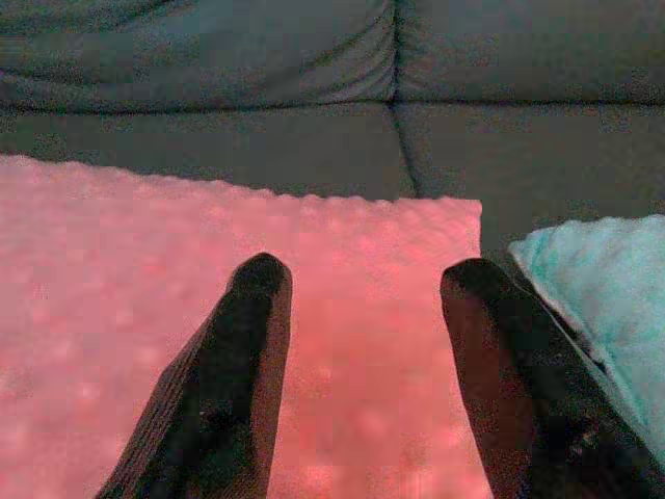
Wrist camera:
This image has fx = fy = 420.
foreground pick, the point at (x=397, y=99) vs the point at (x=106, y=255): point at (x=106, y=255)
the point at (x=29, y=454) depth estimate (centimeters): 10.6
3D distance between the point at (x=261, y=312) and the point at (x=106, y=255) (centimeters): 11.2
